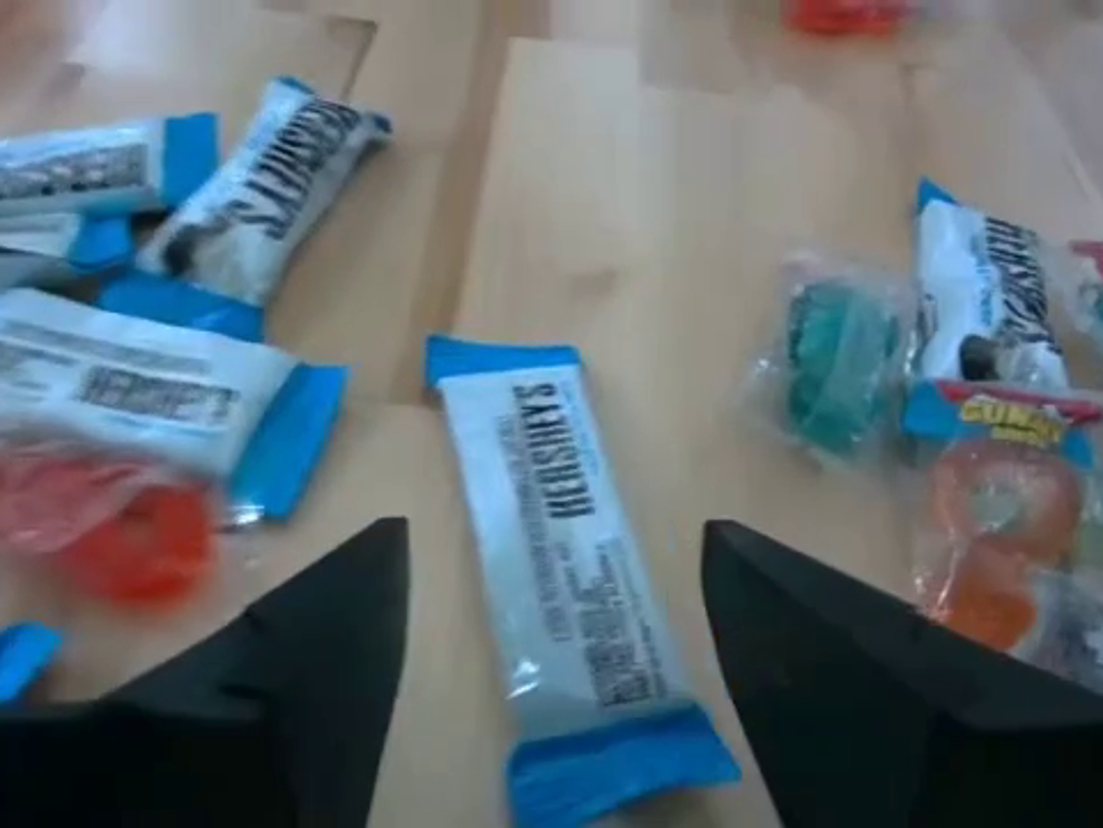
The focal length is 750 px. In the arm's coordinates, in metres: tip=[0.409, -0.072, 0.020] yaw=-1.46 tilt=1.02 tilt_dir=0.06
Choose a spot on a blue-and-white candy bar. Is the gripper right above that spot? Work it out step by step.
Blue-and-white candy bar: pixel (566, 576)
Spot straight below the gripper: (543, 601)
Error right in the image ≈ 0.005 m
Error up in the image ≈ 0.005 m
Image right, in the arm's axes = (cos(yaw), sin(yaw)) = (cos(-1.46), sin(-1.46)) = (0.111, -0.994)
Image up, in the arm's axes = (-sin(yaw), cos(yaw)) = (0.994, 0.111)
Move = error right × image right + error up × image up = 0.005 × (0.111, -0.994) + 0.005 × (0.994, 0.111) = (0.006, -0.004) m
New position = tip + move = (0.409, -0.072) + (0.006, -0.004) = (0.415, -0.076) m
Length of the move = √(0.006² + (-0.004)²) = 0.007 m
Lined up (within 0.02 m)? 0.007 < 0.02, so yes
